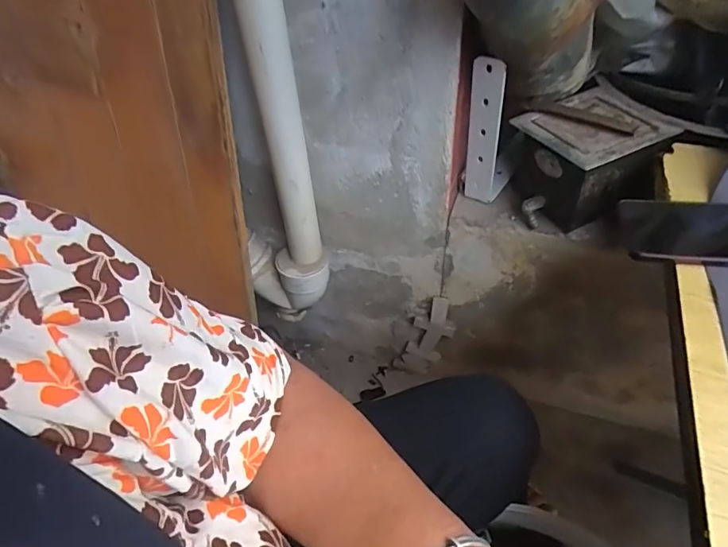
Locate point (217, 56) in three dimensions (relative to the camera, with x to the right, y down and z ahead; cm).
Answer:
(-20.7, -30.6, 65.4)

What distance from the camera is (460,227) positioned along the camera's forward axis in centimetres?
63.0

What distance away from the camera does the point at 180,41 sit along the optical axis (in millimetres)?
639

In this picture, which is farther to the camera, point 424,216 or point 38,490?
point 424,216

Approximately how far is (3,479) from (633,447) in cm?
90.3

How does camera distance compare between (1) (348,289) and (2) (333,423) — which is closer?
(2) (333,423)

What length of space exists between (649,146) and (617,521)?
572 millimetres

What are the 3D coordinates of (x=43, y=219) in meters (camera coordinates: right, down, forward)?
(-0.119, -0.020, 0.172)

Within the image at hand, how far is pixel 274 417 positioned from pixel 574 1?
1.320ft

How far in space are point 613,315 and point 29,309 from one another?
0.693m

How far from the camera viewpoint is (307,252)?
0.705m

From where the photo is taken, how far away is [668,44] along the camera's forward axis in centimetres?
58.4

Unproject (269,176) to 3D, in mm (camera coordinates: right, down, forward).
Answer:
(-144, -146, 701)

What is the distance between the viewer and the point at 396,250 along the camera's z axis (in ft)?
2.292

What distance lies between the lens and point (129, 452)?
17.0 cm

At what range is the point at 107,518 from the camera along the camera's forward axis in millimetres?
146

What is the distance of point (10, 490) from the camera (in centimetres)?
12.9

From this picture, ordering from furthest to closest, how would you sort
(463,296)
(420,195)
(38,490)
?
(463,296)
(420,195)
(38,490)

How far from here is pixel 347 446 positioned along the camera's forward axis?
26.7 cm

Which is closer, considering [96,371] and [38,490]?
[38,490]

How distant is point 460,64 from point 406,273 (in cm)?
33.2

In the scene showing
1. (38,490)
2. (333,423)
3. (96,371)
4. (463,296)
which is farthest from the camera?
(463,296)

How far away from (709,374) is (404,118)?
0.382 m
